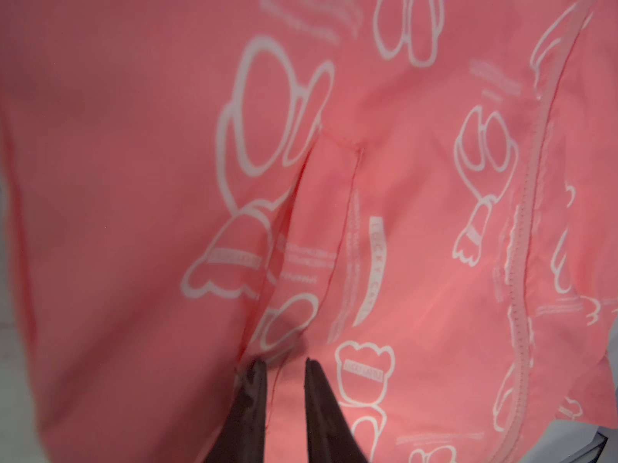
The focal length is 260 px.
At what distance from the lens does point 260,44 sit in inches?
2.61

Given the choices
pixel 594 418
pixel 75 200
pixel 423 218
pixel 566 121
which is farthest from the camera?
pixel 594 418

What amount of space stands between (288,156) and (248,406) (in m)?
0.067

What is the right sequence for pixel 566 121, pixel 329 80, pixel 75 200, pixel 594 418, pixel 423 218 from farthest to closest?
pixel 594 418, pixel 566 121, pixel 423 218, pixel 329 80, pixel 75 200

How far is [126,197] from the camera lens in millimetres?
61

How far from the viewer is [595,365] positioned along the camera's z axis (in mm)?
195

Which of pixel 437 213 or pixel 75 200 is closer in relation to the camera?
pixel 75 200

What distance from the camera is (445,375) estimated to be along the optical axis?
135 mm

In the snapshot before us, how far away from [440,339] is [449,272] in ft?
0.105

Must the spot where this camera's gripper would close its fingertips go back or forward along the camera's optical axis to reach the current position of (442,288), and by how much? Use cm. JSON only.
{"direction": "forward", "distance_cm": 2.7}

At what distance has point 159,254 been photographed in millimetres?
67

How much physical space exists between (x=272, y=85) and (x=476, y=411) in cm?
18.4

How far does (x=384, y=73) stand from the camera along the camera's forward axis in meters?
0.087

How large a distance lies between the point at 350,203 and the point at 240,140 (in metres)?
0.041

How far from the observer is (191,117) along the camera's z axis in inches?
2.48

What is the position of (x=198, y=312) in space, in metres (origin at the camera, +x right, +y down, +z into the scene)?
(-0.033, 0.022, 0.074)

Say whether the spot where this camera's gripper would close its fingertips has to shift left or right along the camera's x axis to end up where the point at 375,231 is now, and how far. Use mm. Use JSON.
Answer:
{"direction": "right", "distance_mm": 29}

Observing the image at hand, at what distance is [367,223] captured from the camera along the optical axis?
0.092 m

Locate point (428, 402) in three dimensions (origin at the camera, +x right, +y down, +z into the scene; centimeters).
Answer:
(5.9, 8.0, 13.5)

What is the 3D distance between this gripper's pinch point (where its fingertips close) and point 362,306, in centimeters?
3.5

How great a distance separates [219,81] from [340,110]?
38mm

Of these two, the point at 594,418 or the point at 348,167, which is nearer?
the point at 348,167

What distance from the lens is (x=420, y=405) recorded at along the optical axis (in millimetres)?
133

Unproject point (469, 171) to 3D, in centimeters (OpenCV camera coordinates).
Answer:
(6.5, -2.3, 11.0)

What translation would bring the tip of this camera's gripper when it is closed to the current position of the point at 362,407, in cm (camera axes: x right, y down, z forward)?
(3.0, 2.3, 2.1)

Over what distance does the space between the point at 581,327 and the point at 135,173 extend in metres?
0.256

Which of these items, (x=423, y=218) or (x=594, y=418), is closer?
(x=423, y=218)
